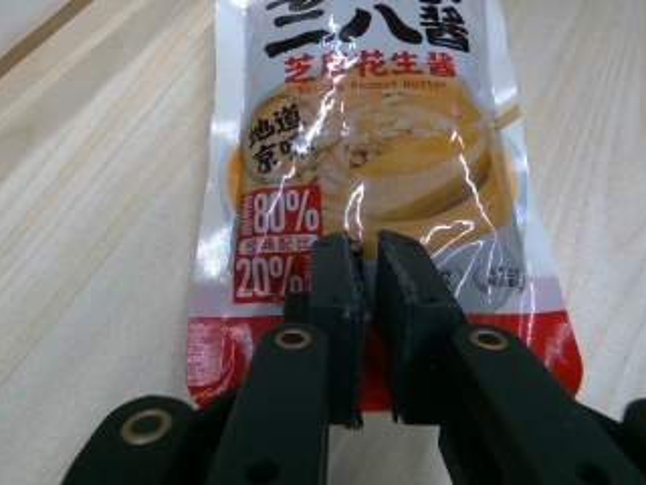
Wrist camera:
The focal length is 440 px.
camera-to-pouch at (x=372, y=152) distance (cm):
11.0
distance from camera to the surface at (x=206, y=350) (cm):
10.0
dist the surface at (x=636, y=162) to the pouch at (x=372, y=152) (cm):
8.6
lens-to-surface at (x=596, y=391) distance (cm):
10.8
